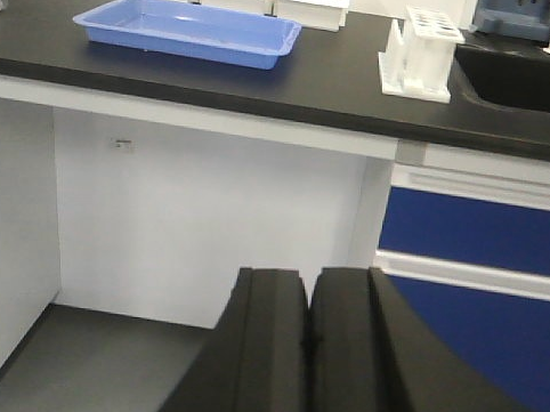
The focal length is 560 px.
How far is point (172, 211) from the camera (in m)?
1.258
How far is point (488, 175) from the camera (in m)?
0.776
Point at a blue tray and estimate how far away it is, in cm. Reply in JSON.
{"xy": [191, 27], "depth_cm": 102.7}
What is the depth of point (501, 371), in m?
0.907
